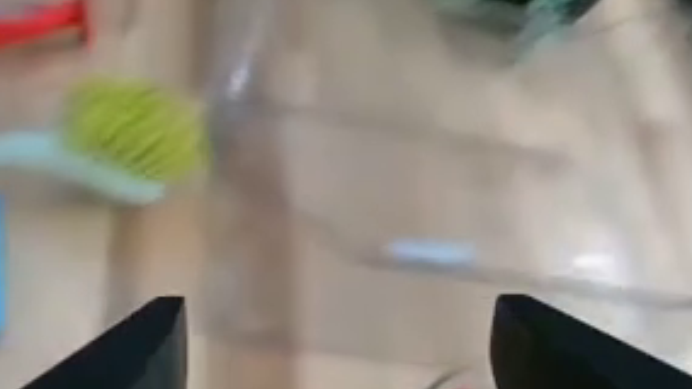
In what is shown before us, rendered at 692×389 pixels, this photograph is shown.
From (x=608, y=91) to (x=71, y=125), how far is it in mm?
354

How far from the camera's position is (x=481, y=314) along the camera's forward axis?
15.32 inches

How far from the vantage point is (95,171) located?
1.132 ft

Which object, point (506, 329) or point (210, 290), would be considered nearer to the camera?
point (506, 329)

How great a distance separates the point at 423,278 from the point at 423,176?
6.8 cm

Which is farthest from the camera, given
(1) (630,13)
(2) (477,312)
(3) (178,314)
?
(1) (630,13)

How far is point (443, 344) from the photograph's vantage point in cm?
37.2

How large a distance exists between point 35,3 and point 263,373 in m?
0.25

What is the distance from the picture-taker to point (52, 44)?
417 millimetres

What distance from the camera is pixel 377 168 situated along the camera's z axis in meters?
0.43

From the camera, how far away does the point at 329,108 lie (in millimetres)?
448

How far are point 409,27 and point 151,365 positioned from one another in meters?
0.46

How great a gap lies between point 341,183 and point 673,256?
7.57 inches

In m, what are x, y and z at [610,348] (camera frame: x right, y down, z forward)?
(0.029, 0.017, 0.089)

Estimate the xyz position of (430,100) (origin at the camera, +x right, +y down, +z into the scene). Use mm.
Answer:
(50, -56, 478)

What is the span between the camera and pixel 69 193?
0.36m

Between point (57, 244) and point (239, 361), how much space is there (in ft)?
0.32

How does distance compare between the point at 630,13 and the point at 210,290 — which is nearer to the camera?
the point at 210,290

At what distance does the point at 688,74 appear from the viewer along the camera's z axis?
22.56 inches

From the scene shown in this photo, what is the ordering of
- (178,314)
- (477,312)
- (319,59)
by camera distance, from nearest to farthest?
(178,314) → (477,312) → (319,59)

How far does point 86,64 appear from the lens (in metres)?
0.42

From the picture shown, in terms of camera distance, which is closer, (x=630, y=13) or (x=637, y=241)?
(x=637, y=241)

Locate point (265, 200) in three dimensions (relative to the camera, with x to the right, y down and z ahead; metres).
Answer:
(-0.041, 0.003, 0.394)
